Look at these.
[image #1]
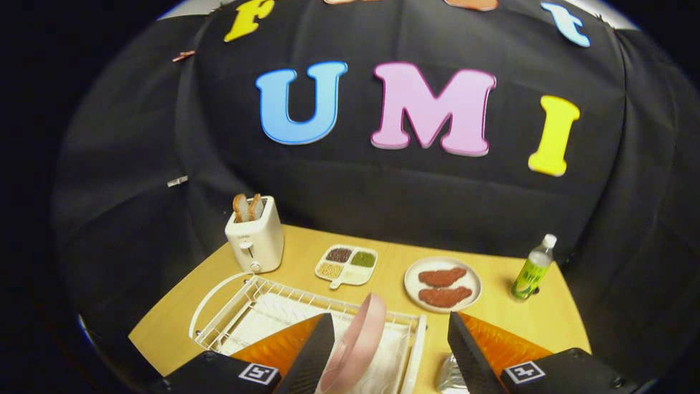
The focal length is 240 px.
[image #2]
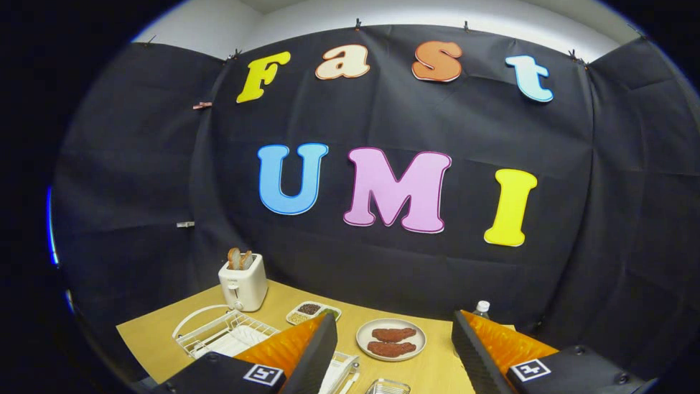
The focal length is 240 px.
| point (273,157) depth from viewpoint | 93.5cm |
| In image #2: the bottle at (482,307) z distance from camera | 41.0cm |
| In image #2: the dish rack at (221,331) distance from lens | 50.6cm |
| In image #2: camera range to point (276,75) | 95.1cm |
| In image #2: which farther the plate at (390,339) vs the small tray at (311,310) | the small tray |
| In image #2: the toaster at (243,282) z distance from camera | 63.0cm |
